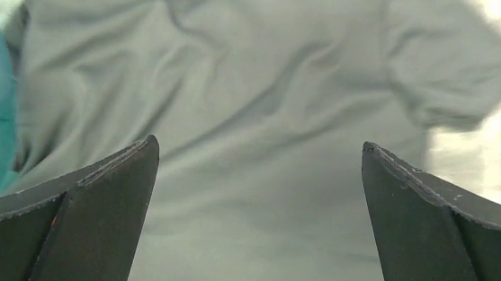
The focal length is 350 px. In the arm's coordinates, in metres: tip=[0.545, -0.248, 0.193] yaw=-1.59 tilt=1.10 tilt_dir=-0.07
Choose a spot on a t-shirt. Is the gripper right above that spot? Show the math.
T-shirt: at (265, 55)
Where the gripper would land: (248, 167)
Error right in the picture ≈ 0.013 m
Error up in the picture ≈ 0.104 m
Picture right, in the arm's axes = (cos(yaw), sin(yaw)) = (cos(-1.59), sin(-1.59)) = (-0.019, -1.000)
Picture up, in the arm's axes = (-sin(yaw), cos(yaw)) = (1.000, -0.019)
Move = error right × picture right + error up × picture up = 0.013 × (-0.019, -1.000) + 0.104 × (1.000, -0.019) = (0.104, -0.015) m
Target = tip + move = (0.545, -0.248) + (0.104, -0.015) = (0.649, -0.263) m
Distance to move = √(0.104² + (-0.015)²) = 0.105 m
Lined up (within 0.02 m)? 0.105 ≥ 0.02, so no
